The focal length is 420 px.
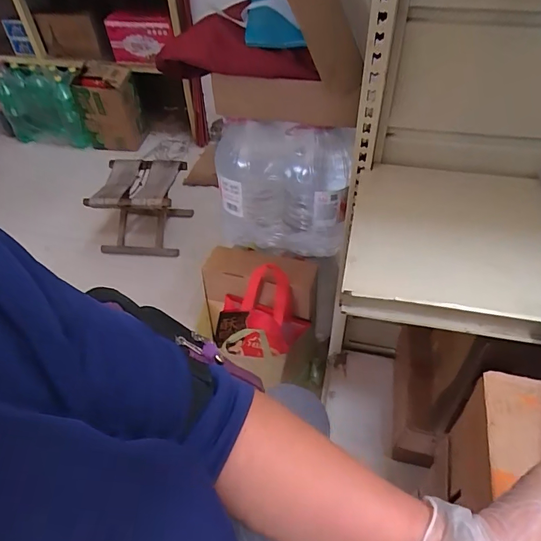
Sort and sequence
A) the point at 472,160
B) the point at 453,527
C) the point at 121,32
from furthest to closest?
the point at 121,32 > the point at 472,160 > the point at 453,527

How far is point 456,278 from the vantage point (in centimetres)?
53.5

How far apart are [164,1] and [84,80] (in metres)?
0.524

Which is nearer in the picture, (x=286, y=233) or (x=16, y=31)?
(x=286, y=233)

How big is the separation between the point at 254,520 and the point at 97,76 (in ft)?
6.407

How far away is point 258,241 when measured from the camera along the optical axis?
104.3cm

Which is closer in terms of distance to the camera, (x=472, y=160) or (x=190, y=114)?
(x=472, y=160)

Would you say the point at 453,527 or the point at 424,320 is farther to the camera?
the point at 424,320

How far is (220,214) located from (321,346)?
66.5 cm

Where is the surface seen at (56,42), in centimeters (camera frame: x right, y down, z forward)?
(-94.4, -100.6, 187.5)

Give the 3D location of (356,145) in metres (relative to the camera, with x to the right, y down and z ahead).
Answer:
(0.141, -0.204, 0.692)

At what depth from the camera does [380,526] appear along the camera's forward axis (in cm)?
25.9

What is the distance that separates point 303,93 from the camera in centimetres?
71.9

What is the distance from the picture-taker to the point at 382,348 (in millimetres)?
1090

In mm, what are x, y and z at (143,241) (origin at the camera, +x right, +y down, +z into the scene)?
(-490, -111, 1644)

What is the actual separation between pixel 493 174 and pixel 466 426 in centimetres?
39.5

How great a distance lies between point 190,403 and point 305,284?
659 mm

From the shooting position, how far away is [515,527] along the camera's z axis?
0.792 ft

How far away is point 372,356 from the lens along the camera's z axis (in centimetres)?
110.7

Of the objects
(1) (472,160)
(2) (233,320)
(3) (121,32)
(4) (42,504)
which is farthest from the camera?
(3) (121,32)

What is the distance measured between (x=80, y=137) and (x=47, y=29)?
45.4 cm

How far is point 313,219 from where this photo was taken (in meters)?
0.952

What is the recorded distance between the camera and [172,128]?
2.077 m
